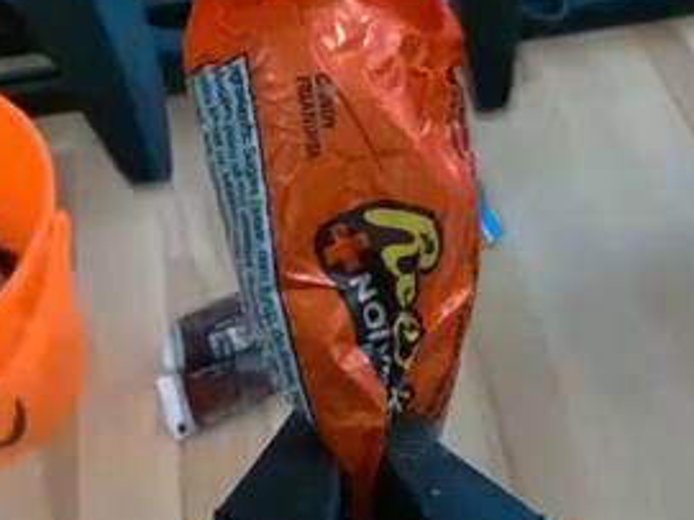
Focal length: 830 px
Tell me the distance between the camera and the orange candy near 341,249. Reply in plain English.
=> The orange candy near 341,249 lies at roughly 9.4 cm from the camera.
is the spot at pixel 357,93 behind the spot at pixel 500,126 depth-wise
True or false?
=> false
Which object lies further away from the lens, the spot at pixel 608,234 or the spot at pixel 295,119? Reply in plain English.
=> Of the spot at pixel 608,234 and the spot at pixel 295,119, the more remote from the camera is the spot at pixel 608,234.
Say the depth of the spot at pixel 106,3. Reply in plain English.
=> The camera depth at the spot at pixel 106,3 is 11.1 cm.
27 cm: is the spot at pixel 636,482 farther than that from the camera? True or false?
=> true
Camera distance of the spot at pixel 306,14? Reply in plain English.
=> The spot at pixel 306,14 has a depth from the camera of 9.3 cm.
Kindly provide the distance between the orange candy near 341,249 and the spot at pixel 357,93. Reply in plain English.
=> Taking depth into account, the orange candy near 341,249 and the spot at pixel 357,93 are 1.7 cm apart.
